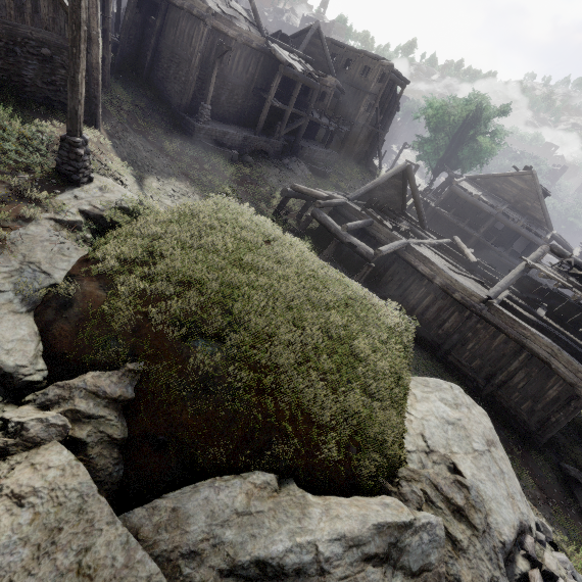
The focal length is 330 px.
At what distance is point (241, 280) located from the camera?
25.6 ft

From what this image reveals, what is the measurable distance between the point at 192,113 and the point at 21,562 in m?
24.5

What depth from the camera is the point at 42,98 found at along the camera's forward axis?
12.3 meters

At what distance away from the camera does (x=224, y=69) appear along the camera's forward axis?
856 inches

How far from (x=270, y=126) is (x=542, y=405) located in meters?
26.3

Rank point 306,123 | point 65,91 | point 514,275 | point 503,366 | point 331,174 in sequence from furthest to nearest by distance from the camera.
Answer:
1. point 331,174
2. point 306,123
3. point 514,275
4. point 503,366
5. point 65,91

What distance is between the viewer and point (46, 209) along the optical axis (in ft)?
25.8

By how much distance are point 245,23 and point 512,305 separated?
23817 millimetres

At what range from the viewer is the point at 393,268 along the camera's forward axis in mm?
17774

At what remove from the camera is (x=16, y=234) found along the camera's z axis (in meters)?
6.86

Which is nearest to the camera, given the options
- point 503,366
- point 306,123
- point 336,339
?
point 336,339

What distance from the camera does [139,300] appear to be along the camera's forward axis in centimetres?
664

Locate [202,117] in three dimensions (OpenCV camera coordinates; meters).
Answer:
(-5.79, -11.30, 20.74)

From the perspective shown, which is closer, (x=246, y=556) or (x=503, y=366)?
(x=246, y=556)

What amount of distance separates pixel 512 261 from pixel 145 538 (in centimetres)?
3267

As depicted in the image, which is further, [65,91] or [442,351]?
[442,351]

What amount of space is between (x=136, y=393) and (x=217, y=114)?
2341 centimetres

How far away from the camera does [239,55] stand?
2189 cm

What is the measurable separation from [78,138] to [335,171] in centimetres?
2747

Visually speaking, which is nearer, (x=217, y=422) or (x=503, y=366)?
(x=217, y=422)

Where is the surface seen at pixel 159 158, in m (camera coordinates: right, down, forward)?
(-7.36, -7.41, 17.74)

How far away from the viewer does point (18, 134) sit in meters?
9.98

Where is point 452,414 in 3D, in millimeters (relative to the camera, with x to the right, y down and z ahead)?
(5537, 4211, 11634)
